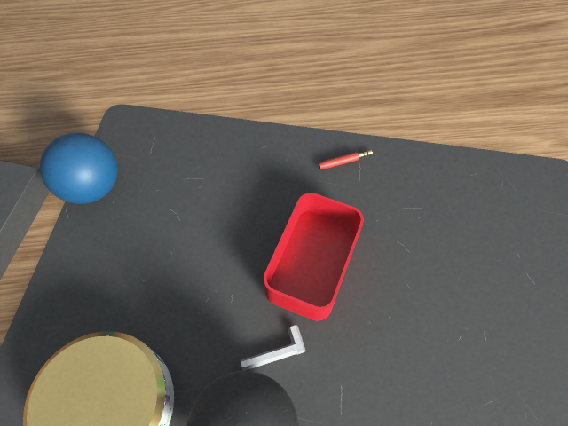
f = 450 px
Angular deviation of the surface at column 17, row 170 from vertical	90°
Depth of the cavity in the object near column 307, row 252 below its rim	26 mm
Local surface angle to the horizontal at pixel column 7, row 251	90°
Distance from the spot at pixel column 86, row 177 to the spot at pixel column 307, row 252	178 mm
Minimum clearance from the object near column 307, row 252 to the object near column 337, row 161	41 mm
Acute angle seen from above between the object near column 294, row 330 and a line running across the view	18°
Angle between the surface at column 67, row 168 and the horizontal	35°
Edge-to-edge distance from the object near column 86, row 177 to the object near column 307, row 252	144 mm
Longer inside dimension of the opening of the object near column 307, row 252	82 mm
